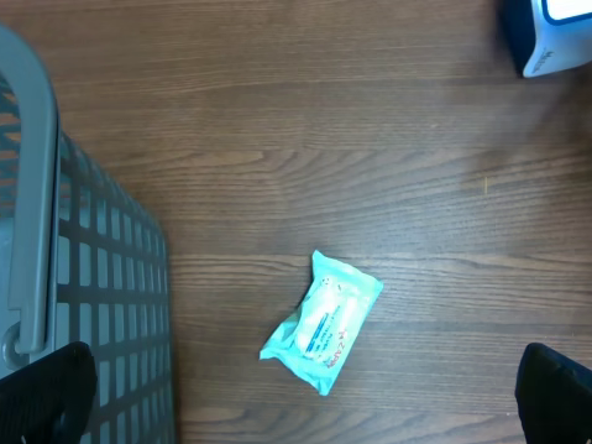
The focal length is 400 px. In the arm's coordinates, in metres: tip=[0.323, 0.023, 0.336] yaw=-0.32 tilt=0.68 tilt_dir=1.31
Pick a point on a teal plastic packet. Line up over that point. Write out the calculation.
Teal plastic packet: pixel (310, 341)
Where the gripper would land: (312, 327)
Error right in the picture: about -0.001 m
Error up in the picture: about -0.014 m
Picture right, in the arm's axes = (cos(yaw), sin(yaw)) = (cos(-0.32), sin(-0.32)) = (0.949, -0.315)
Picture up, in the arm's axes = (-sin(yaw), cos(yaw)) = (0.315, 0.949)
Move = error right * picture right + error up * picture up = -0.001 * (0.949, -0.315) + (-0.014) * (0.315, 0.949) = (-0.005, -0.013) m
Goal = tip + move = (0.323, 0.023) + (-0.005, -0.013) = (0.318, 0.010) m
Length of the move = sqrt((-0.005)^2 + (-0.013)^2) = 0.014 m
Lined up before the move (within 0.02 m)? 0.014 < 0.02, so yes
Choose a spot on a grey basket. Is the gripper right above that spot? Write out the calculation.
Grey basket: pixel (35, 245)
Where the gripper would land: (312, 327)
Error right in the picture: about -0.115 m
Error up in the picture: about 0.039 m
Picture right, in the arm's axes = (cos(yaw), sin(yaw)) = (cos(-0.32), sin(-0.32)) = (0.949, -0.315)
Picture up, in the arm's axes = (-sin(yaw), cos(yaw)) = (0.315, 0.949)
Move = error right * picture right + error up * picture up = -0.115 * (0.949, -0.315) + 0.039 * (0.315, 0.949) = (-0.097, 0.073) m
Goal = tip + move = (0.323, 0.023) + (-0.097, 0.073) = (0.226, 0.096) m
Length of the move = sqrt((-0.097)^2 + 0.073^2) = 0.121 m
Lined up (within 0.02 m)? 0.121 >= 0.02, so no
